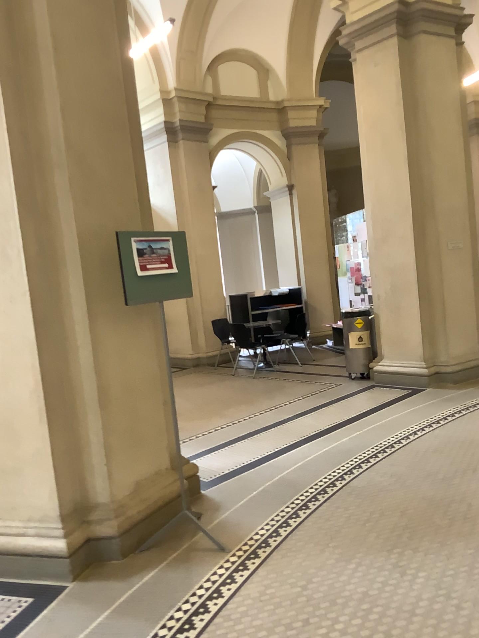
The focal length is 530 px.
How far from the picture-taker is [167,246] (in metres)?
3.05

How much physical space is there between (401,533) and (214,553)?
1.03 m

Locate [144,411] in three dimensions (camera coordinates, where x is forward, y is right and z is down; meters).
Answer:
(3.27, -0.59, 0.58)

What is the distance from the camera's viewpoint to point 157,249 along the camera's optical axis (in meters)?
3.00

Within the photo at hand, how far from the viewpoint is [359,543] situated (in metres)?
2.83

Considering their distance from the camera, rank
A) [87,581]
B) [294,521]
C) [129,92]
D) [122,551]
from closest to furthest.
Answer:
[87,581], [122,551], [294,521], [129,92]

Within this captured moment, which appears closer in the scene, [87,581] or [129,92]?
[87,581]

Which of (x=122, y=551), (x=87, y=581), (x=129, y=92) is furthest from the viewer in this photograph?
(x=129, y=92)

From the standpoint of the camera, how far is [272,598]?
2.44 metres

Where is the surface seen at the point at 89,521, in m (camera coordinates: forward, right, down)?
(2.99, -0.85, 1.15)

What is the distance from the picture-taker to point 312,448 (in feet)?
14.4

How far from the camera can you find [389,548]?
275cm

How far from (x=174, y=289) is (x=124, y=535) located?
1.43m

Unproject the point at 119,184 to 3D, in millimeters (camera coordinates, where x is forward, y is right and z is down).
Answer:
(3273, -748, -823)

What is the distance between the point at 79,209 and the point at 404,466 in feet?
9.19

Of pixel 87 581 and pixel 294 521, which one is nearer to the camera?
pixel 87 581

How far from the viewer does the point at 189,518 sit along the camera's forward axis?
3.31 meters

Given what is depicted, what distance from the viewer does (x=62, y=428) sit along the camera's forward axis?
9.70 feet

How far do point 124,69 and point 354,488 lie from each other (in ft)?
10.4

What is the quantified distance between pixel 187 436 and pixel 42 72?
330 centimetres

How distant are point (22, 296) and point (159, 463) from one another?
1294 mm

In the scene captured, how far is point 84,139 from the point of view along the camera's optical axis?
9.92 ft
